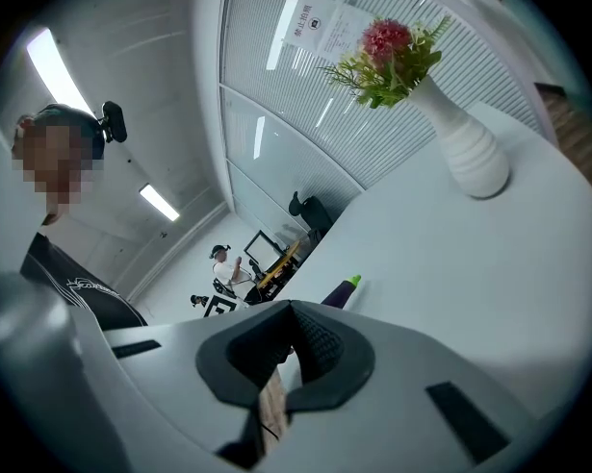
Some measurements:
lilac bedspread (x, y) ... lilac bedspread not visible
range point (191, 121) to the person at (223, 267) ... 2.6 m
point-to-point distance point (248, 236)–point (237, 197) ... 1.3 m
